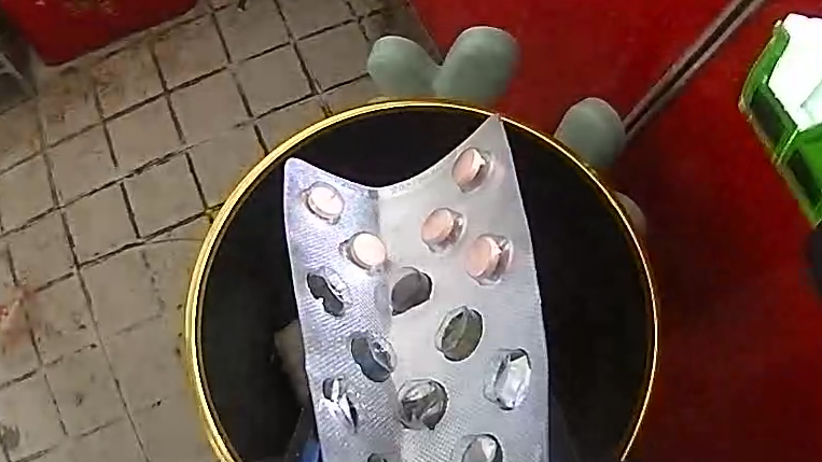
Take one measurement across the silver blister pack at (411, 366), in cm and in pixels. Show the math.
Real size ≈ 4.0 cm
Opposite edges: (309, 383), (544, 345)
Size in pixels = √((544 − 309)² + (383 − 345)²) = 238 px
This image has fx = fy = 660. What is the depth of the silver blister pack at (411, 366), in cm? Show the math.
Distance = focal length × real size / size in pixels = 660 × 4.0 / 238 = 11.1 cm
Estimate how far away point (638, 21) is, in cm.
39.1
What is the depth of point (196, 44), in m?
0.89
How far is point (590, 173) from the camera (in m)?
0.35
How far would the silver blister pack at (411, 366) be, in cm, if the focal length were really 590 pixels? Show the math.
Distance = focal length × real size / size in pixels = 590 × 4.0 / 238 = 9.9 cm
